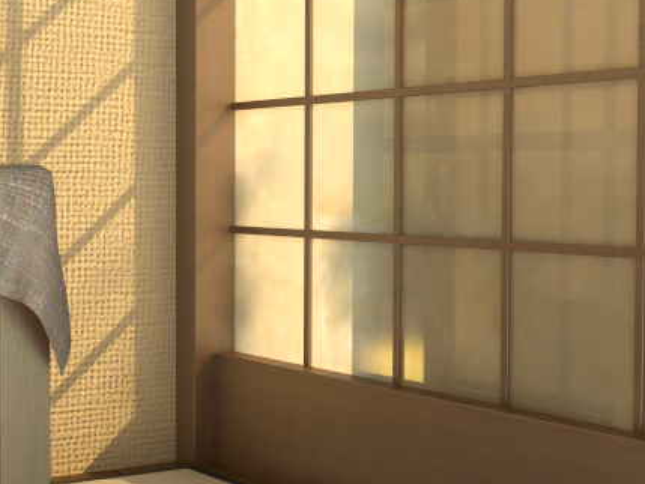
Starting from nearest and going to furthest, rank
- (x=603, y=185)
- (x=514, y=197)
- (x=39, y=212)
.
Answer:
(x=39, y=212), (x=603, y=185), (x=514, y=197)

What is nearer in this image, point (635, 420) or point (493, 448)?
point (635, 420)

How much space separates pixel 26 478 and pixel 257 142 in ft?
3.32

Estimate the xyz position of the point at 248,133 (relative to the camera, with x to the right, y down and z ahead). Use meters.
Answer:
(-0.15, -0.22, 2.67)

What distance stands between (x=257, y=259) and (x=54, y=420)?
0.51 m

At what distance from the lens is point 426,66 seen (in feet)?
7.37

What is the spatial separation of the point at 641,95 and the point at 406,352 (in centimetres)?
64

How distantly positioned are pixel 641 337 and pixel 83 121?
1186 mm

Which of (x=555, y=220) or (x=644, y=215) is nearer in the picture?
(x=644, y=215)

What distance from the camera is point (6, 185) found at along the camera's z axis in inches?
70.0

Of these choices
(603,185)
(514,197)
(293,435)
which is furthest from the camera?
(293,435)

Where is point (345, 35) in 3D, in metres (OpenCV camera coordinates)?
(0.04, -0.37, 2.42)

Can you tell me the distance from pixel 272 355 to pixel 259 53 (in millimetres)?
595

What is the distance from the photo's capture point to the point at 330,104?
8.06 feet

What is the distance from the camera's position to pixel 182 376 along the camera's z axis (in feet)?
8.89

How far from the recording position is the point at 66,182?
101 inches

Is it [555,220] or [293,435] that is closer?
[555,220]

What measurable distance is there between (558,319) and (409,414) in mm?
330

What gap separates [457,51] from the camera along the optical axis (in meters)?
2.19

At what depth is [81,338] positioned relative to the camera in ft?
8.52

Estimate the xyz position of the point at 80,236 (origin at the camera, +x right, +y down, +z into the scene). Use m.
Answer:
(-0.48, -0.01, 2.59)

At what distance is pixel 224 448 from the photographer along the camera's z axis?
8.78 ft

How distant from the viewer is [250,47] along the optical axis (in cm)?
265
